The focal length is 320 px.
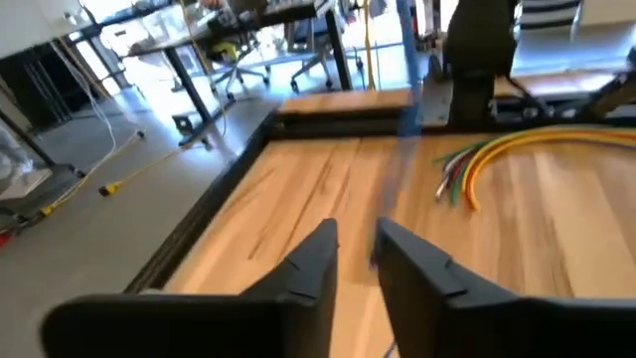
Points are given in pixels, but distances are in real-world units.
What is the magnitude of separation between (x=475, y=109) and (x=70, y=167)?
11.192 feet

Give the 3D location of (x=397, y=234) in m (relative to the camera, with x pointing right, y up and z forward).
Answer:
(0.021, -0.014, 0.089)

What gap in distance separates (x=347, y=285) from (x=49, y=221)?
9.479ft

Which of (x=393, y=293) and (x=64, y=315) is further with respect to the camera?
(x=393, y=293)

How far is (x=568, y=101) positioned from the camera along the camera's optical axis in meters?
0.489

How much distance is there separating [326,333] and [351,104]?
2.071 feet

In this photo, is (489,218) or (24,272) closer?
(489,218)

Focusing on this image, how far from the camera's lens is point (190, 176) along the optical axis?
2356 mm

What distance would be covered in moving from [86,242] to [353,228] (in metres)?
2.242

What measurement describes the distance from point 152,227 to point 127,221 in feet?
0.859

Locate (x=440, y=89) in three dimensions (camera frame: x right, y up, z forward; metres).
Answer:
(0.226, 0.176, 0.605)

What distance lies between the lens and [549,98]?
20.01 inches

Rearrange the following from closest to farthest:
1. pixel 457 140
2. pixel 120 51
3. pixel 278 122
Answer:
pixel 457 140
pixel 278 122
pixel 120 51

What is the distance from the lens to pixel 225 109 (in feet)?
10.639

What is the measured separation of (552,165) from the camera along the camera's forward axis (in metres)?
0.415

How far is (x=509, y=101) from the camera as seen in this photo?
515mm

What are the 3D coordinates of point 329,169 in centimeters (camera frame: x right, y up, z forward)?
(1.4, 2.1, 53.3)

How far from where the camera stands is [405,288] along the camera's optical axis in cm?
7.5

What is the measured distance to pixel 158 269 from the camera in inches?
16.70

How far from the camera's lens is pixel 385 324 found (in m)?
0.308

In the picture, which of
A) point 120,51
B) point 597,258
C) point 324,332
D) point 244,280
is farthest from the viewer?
point 120,51

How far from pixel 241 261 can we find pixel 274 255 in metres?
0.045

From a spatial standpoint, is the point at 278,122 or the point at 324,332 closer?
the point at 324,332
